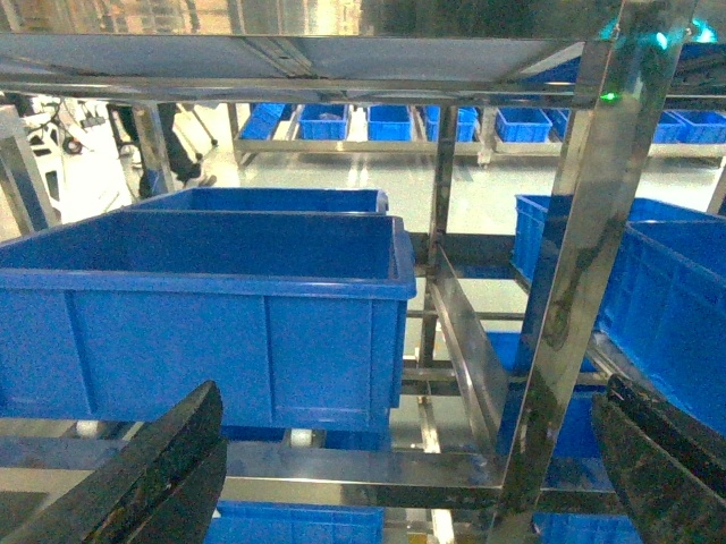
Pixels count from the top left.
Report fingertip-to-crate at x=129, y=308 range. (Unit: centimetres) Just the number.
40.8
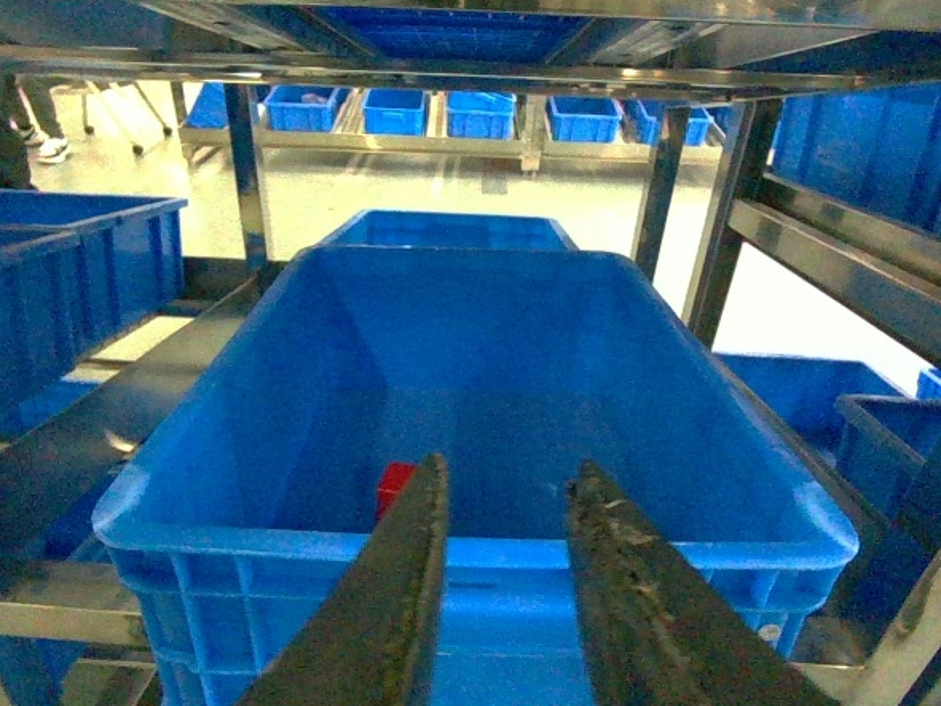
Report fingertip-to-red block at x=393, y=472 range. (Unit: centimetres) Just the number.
42.0
